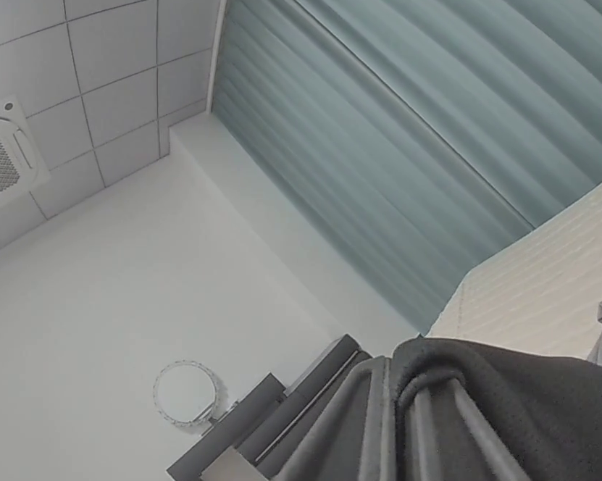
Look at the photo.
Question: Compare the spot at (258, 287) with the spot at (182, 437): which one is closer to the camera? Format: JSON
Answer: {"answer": "spot at (182, 437)"}

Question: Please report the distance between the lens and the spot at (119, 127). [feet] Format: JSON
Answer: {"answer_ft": 9.6}

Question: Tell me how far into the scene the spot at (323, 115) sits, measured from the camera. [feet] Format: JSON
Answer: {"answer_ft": 8.0}

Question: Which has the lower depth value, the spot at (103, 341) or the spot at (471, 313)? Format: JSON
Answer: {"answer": "spot at (471, 313)"}

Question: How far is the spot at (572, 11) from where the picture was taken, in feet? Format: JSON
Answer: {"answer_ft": 3.3}

